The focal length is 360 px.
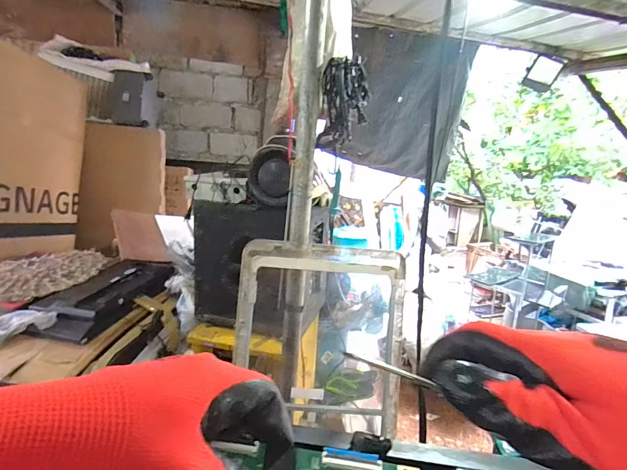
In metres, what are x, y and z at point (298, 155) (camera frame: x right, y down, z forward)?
(-0.036, -0.190, 0.871)

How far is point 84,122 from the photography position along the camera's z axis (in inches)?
86.00

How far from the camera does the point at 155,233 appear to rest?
1742mm

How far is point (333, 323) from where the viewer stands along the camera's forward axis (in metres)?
1.621

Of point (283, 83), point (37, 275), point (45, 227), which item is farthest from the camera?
point (45, 227)

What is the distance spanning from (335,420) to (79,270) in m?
1.223

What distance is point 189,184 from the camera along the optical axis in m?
1.239

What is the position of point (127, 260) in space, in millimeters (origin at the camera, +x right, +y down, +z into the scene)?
(-793, 111, 1558)

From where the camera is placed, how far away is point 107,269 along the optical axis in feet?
5.020

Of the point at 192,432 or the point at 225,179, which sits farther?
the point at 225,179

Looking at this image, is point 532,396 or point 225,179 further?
point 225,179

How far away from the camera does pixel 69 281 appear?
4.718 ft

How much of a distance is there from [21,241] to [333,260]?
1.706 metres

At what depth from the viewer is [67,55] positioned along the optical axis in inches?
88.20

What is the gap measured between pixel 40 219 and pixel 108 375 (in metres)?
2.268

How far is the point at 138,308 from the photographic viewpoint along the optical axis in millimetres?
1351

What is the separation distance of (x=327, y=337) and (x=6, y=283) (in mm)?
1292

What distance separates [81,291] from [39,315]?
14.9 centimetres

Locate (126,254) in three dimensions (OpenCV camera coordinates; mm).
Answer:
(-804, 85, 1566)

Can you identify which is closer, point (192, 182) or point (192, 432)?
point (192, 432)

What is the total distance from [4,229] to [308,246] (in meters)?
1.777

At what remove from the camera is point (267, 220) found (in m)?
1.153

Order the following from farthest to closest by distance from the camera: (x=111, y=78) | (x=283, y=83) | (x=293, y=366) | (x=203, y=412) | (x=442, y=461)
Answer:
1. (x=111, y=78)
2. (x=283, y=83)
3. (x=293, y=366)
4. (x=442, y=461)
5. (x=203, y=412)
